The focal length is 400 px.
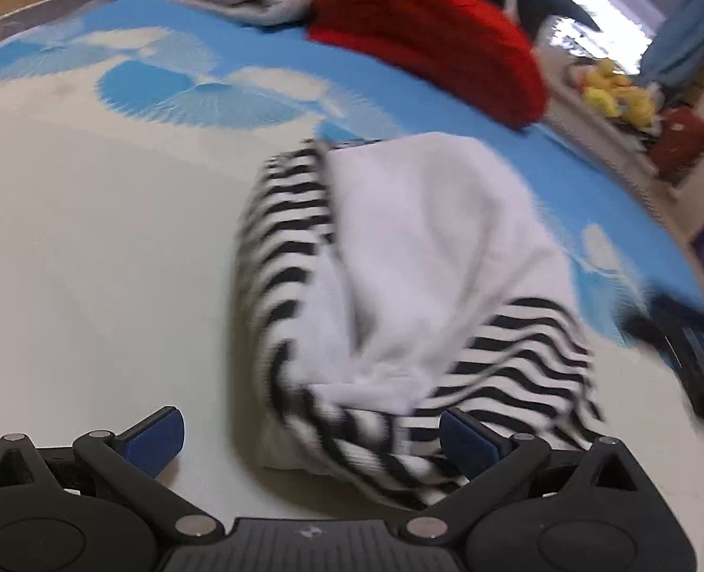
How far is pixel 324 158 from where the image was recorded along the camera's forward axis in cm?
27.7

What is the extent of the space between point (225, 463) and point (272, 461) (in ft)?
0.087

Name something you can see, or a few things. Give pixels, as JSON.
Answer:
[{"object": "plain white panel", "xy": [410, 301]}]

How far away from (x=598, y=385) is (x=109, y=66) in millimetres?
733

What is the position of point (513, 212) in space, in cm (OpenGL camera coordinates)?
(11.7, 5.4, -26.4)

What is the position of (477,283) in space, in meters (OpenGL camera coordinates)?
(0.077, 0.002, -0.234)

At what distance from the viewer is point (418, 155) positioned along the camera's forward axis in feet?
0.969

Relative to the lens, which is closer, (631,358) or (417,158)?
(417,158)

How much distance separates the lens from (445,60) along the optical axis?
75.7 centimetres

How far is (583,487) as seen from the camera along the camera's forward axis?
0.213 ft

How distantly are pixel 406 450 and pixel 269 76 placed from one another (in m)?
0.559

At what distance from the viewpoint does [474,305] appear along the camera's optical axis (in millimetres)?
224

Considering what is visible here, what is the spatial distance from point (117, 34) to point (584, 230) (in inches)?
35.63

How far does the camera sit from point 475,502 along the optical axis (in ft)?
0.214

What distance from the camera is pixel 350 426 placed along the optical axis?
0.503 feet

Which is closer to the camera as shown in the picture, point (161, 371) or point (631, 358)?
point (161, 371)

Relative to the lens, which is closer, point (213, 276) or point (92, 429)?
point (92, 429)

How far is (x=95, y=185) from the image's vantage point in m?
0.275
